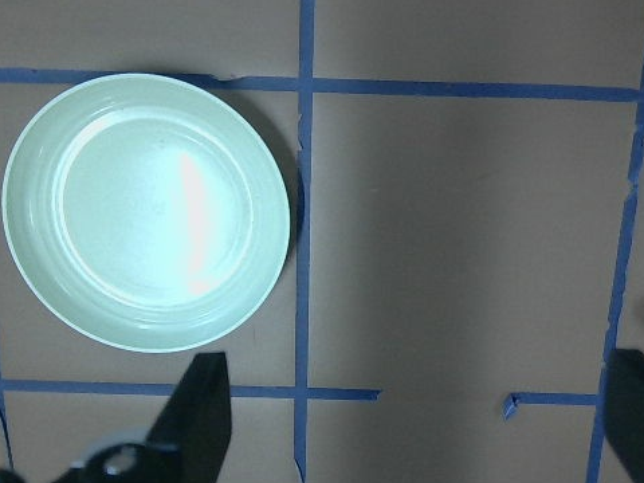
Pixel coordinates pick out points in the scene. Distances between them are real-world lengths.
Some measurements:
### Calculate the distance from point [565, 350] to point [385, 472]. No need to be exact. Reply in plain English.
The distance from point [565, 350] to point [385, 472] is 17 cm.

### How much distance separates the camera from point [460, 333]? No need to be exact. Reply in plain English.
In camera coordinates, point [460, 333] has a depth of 47 cm.

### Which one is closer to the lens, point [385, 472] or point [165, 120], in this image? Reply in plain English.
Between point [385, 472] and point [165, 120], the one more in the foreground is point [165, 120].

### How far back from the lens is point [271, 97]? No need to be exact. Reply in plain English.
Relative to the camera, point [271, 97] sits at a depth of 43 cm.

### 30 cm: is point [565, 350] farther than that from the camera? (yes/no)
yes

